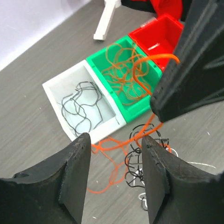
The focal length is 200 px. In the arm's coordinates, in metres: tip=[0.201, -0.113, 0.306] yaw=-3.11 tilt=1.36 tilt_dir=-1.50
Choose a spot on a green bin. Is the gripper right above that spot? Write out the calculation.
Green bin: pixel (133, 112)
Spot straight below the gripper: (144, 188)
Gap right in the image ≈ -0.011 m
Gap up in the image ≈ 0.155 m
Image right, in the arm's axes = (cos(yaw), sin(yaw)) = (cos(-3.11), sin(-3.11)) = (-1.000, -0.032)
Image up, in the arm's axes = (-sin(yaw), cos(yaw)) = (0.032, -1.000)
Move = gap right × image right + gap up × image up = -0.011 × (-1.000, -0.032) + 0.155 × (0.032, -1.000) = (0.016, -0.155) m
New position = tip + move = (0.201, -0.113) + (0.016, -0.155) = (0.217, -0.268) m
Length of the move = √(0.016² + (-0.155)²) = 0.156 m
Lined up (within 0.02 m)? 0.156 ≥ 0.02, so no
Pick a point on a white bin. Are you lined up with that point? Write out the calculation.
White bin: pixel (107, 133)
Spot straight below the gripper: (144, 188)
Gap right in the image ≈ -0.070 m
Gap up in the image ≈ 0.113 m
Image right, in the arm's axes = (cos(yaw), sin(yaw)) = (cos(-3.11), sin(-3.11)) = (-1.000, -0.032)
Image up, in the arm's axes = (-sin(yaw), cos(yaw)) = (0.032, -1.000)
Move = gap right × image right + gap up × image up = -0.070 × (-1.000, -0.032) + 0.113 × (0.032, -1.000) = (0.074, -0.111) m
New position = tip + move = (0.201, -0.113) + (0.074, -0.111) = (0.275, -0.224) m
Length of the move = √(0.074² + (-0.111)²) = 0.133 m
Lined up (within 0.02 m)? 0.133 ≥ 0.02, so no
